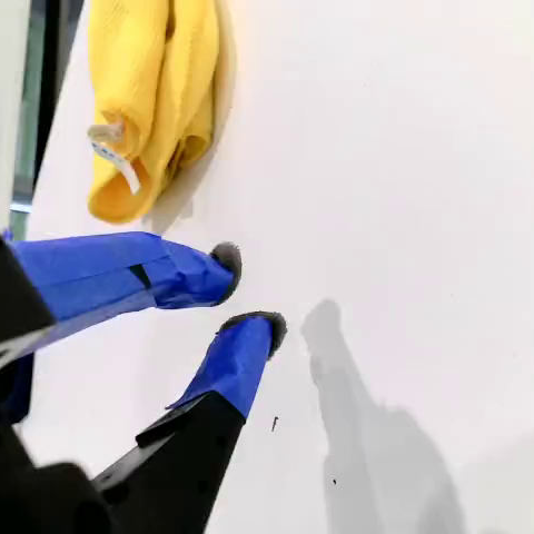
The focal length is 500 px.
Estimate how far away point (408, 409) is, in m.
0.131
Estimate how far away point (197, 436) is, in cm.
9.1
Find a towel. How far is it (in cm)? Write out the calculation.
Location: (151, 47)
Edge pixels: (94, 111), (212, 112)
Span in the image = √((212 − 94)² + (112 − 111)²) = 118 px
Actual span ≈ 5.8 cm
Depth = focal length × actual span ÷ span in the image = 500 × 5.8 ÷ 118 = 24.6 cm
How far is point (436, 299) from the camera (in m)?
0.127
